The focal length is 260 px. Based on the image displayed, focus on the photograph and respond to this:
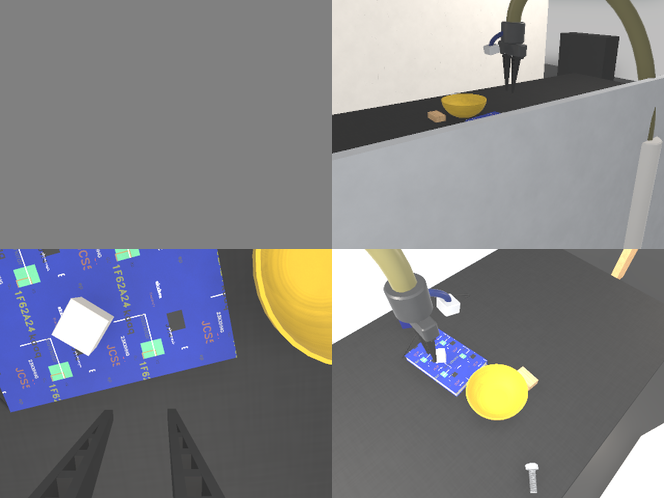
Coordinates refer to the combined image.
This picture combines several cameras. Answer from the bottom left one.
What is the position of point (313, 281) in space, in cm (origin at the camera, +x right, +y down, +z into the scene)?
(12.0, -7.6, 21.5)

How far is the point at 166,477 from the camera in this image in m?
0.27

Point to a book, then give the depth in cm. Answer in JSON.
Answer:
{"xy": [113, 271], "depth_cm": 18.7}

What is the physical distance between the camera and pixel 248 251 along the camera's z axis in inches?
8.19

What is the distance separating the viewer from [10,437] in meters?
0.25

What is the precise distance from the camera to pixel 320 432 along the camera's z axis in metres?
0.27

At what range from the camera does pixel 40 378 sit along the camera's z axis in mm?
211

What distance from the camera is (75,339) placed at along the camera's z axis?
0.570 feet

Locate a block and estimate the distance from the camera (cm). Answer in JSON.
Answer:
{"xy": [82, 325], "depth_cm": 17.1}

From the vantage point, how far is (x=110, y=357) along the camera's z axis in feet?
0.68

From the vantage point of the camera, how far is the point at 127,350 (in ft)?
0.68
